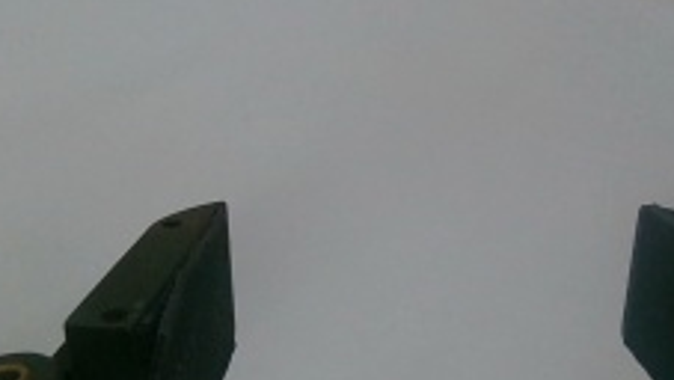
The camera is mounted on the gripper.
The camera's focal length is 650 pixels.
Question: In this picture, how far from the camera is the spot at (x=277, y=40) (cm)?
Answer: 31.6

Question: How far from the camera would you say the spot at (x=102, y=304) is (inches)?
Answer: 2.9

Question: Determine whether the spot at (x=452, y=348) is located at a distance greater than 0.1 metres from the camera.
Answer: yep

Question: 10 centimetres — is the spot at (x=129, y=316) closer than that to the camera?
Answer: yep

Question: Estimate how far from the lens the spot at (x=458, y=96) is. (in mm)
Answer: 322

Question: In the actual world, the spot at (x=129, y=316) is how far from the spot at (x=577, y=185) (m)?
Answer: 0.275

